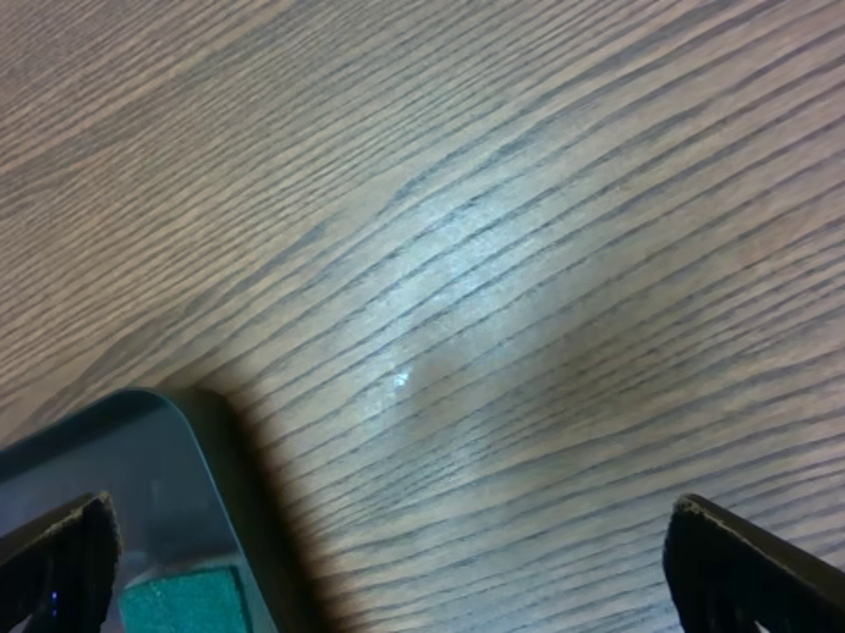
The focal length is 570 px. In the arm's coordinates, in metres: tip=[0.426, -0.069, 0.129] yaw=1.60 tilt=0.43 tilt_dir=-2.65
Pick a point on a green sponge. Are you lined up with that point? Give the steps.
Green sponge: pixel (185, 603)
Going straight down, the gripper lands at: (460, 389)
Offset right in the image ≈ -0.116 m
Offset up in the image ≈ -0.097 m
Image right, in the arm's axes = (cos(yaw), sin(yaw)) = (cos(1.60), sin(1.60)) = (-0.029, 1.000)
Image up, in the arm's axes = (-sin(yaw), cos(yaw)) = (-1.000, -0.029)
Move = offset right × image right + offset up × image up = -0.116 × (-0.029, 1.000) + (-0.097) × (-1.000, -0.029) = (0.100, -0.113) m
Goal = tip + move = (0.426, -0.069) + (0.100, -0.113) = (0.526, -0.182) m
Distance to move = √(0.100² + (-0.113)²) = 0.151 m
Lined up (within 0.02 m)? 0.151 ≥ 0.02, so no
